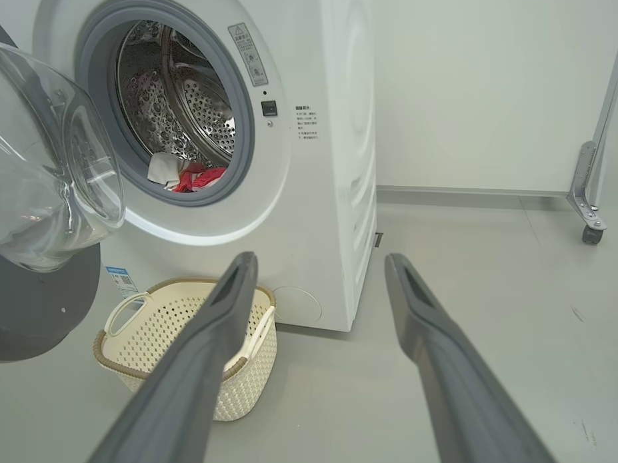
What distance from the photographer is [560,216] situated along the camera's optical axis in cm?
100.7

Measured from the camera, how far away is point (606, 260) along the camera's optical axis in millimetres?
805

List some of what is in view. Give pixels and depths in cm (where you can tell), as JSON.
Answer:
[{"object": "basket", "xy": [175, 325]}, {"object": "clothes", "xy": [199, 180], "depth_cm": 61.0}]

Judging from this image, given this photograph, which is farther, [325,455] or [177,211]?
[177,211]

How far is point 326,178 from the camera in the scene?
0.489 metres

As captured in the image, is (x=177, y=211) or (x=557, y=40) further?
(x=557, y=40)

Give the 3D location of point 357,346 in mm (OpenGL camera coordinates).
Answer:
(100, -236, -657)

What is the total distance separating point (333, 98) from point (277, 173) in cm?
13.9

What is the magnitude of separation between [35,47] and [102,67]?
9.9cm

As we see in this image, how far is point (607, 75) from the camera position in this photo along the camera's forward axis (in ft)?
2.619

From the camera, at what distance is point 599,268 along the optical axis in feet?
2.581

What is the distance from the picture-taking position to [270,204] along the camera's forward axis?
54.7 cm

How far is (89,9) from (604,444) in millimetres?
987

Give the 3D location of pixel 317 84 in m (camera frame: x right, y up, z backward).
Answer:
(0.010, 0.184, -0.430)

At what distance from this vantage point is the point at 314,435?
0.507m

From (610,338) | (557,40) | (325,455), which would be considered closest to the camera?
(325,455)

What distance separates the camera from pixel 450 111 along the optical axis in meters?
0.943

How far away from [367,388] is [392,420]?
0.072 meters
